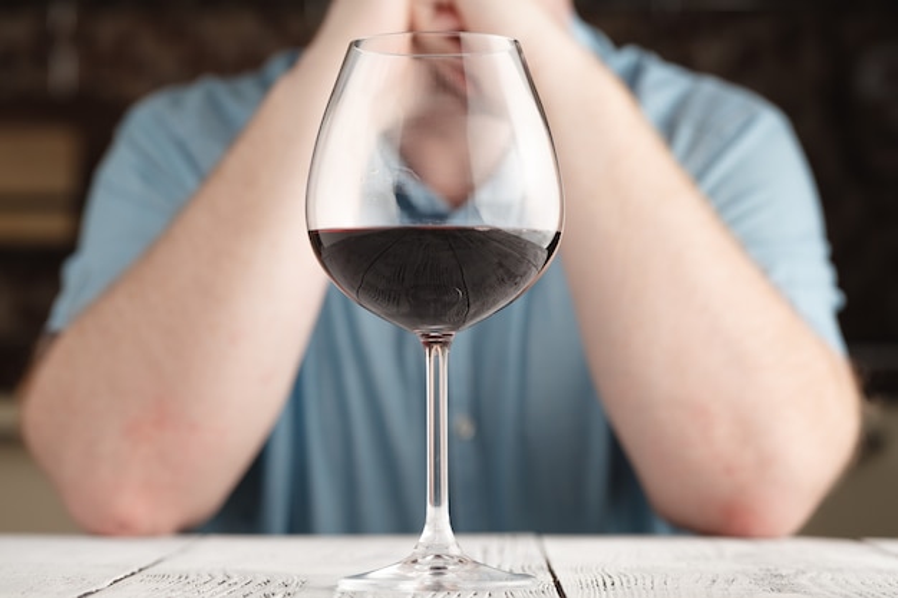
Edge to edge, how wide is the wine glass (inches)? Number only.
3.8

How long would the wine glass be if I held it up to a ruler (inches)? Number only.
8.2

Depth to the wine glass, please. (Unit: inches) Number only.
28.5

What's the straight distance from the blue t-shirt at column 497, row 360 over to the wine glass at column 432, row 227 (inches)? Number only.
17.4

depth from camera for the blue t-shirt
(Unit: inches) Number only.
45.7

